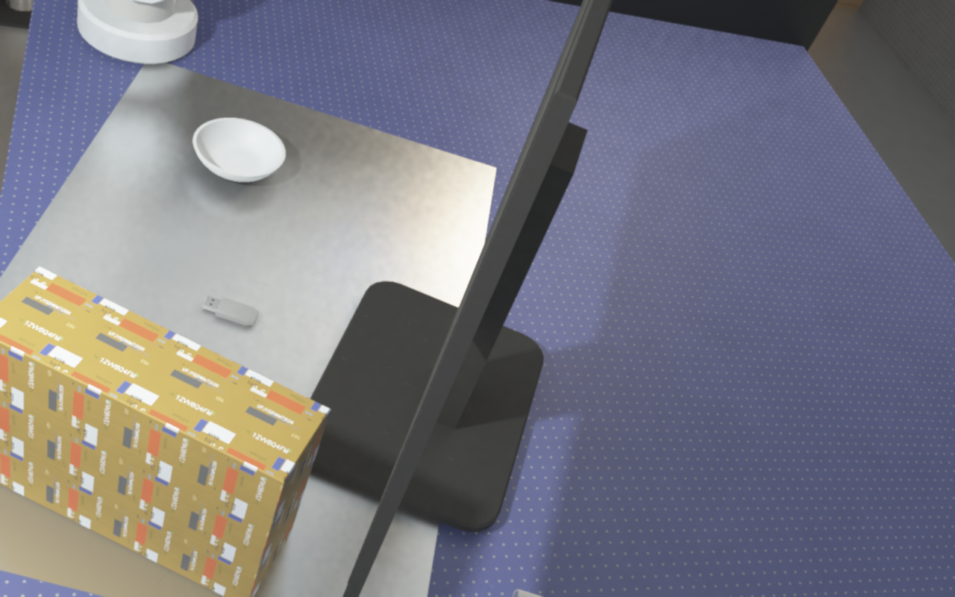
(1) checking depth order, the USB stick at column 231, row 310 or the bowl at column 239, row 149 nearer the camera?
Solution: USB stick
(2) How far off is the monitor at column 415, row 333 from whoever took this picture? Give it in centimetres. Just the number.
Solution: 89.4
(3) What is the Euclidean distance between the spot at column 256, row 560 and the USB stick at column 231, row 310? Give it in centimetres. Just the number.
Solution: 26.5
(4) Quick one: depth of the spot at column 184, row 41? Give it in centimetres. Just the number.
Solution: 106.8
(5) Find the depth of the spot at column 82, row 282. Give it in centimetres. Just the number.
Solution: 83.7
